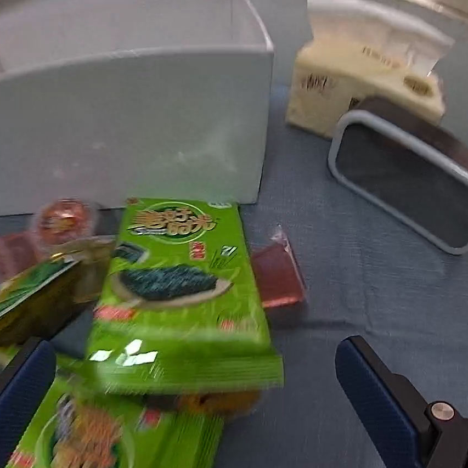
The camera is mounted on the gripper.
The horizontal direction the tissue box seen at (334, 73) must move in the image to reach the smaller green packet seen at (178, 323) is left.
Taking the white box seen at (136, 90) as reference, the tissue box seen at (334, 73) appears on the right side in the photo.
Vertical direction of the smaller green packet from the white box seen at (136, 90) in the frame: down
